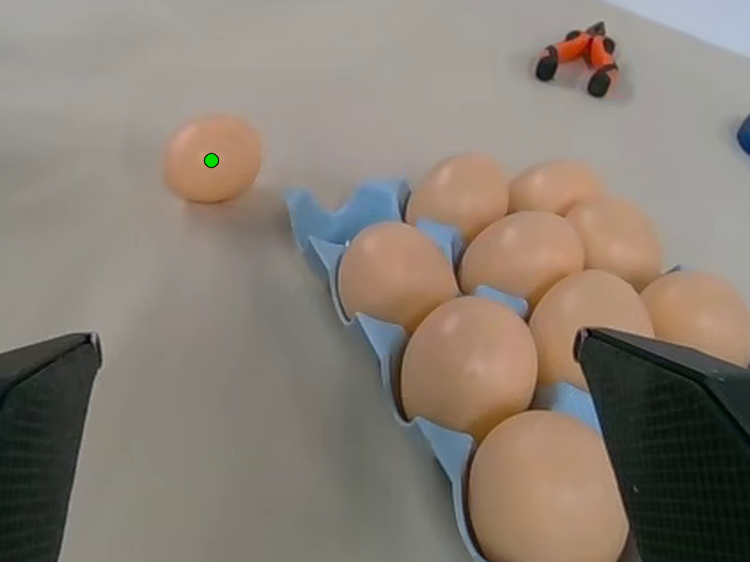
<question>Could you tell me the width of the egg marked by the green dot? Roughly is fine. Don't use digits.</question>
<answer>two inches</answer>
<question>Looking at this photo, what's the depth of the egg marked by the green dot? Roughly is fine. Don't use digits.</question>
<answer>twelve inches</answer>
